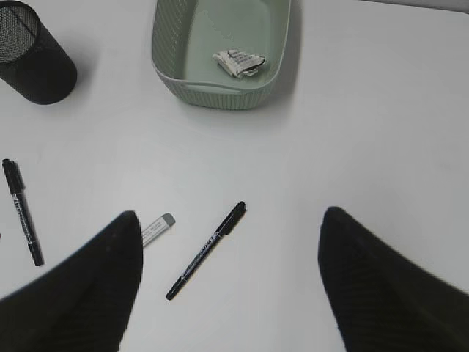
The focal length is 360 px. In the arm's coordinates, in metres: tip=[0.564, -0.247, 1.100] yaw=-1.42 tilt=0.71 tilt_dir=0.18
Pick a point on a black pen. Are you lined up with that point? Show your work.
Black pen: at (223, 230)
Going straight down, the gripper lands at: (235, 258)
Gap right in the picture: about -0.014 m
Gap up in the picture: about 0.030 m
Picture right, in the arm's axes = (cos(yaw), sin(yaw)) = (cos(-1.42), sin(-1.42)) = (0.150, -0.989)
Picture up, in the arm's axes = (-sin(yaw), cos(yaw)) = (0.989, 0.150)
Move = gap right * picture right + gap up * picture up = -0.014 * (0.150, -0.989) + 0.030 * (0.989, 0.150) = (0.028, 0.018) m
New position = tip + move = (0.564, -0.247) + (0.028, 0.018) = (0.592, -0.229) m
Distance to move = sqrt(0.028^2 + 0.018^2) = 0.033 m
Lined up (within 0.02 m)? 0.033 >= 0.02, so no
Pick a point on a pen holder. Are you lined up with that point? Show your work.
Pen holder: at (37, 66)
Going straight down, the gripper lands at: (235, 258)
Gap right in the picture: about -0.217 m
Gap up in the picture: about 0.208 m
Picture right, in the arm's axes = (cos(yaw), sin(yaw)) = (cos(-1.42), sin(-1.42)) = (0.150, -0.989)
Picture up, in the arm's axes = (-sin(yaw), cos(yaw)) = (0.989, 0.150)
Move = gap right * picture right + gap up * picture up = -0.217 * (0.150, -0.989) + 0.208 * (0.989, 0.150) = (0.173, 0.246) m
New position = tip + move = (0.564, -0.247) + (0.173, 0.246) = (0.737, -0.001) m
Distance to move = sqrt(0.173^2 + 0.246^2) = 0.301 m
Lined up (within 0.02 m)? 0.301 >= 0.02, so no
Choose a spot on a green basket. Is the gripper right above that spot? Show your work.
Green basket: at (193, 29)
Going straight down, the gripper lands at: (235, 258)
Gap right in the picture: about -0.054 m
Gap up in the picture: about 0.305 m
Picture right, in the arm's axes = (cos(yaw), sin(yaw)) = (cos(-1.42), sin(-1.42)) = (0.150, -0.989)
Picture up, in the arm's axes = (-sin(yaw), cos(yaw)) = (0.989, 0.150)
Move = gap right * picture right + gap up * picture up = -0.054 * (0.150, -0.989) + 0.305 * (0.989, 0.150) = (0.294, 0.099) m
New position = tip + move = (0.564, -0.247) + (0.294, 0.099) = (0.858, -0.148) m
Distance to move = sqrt(0.294^2 + 0.099^2) = 0.310 m
Lined up (within 0.02 m)? 0.310 >= 0.02, so no
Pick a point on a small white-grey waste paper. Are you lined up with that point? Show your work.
Small white-grey waste paper: at (239, 64)
Going straight down, the gripper lands at: (235, 258)
Gap right in the picture: about 0.009 m
Gap up in the picture: about 0.240 m
Picture right, in the arm's axes = (cos(yaw), sin(yaw)) = (cos(-1.42), sin(-1.42)) = (0.150, -0.989)
Picture up, in the arm's axes = (-sin(yaw), cos(yaw)) = (0.989, 0.150)
Move = gap right * picture right + gap up * picture up = 0.009 * (0.150, -0.989) + 0.240 * (0.989, 0.150) = (0.239, 0.027) m
New position = tip + move = (0.564, -0.247) + (0.239, 0.027) = (0.803, -0.220) m
Distance to move = sqrt(0.239^2 + 0.027^2) = 0.241 m
Lined up (within 0.02 m)? 0.241 >= 0.02, so no
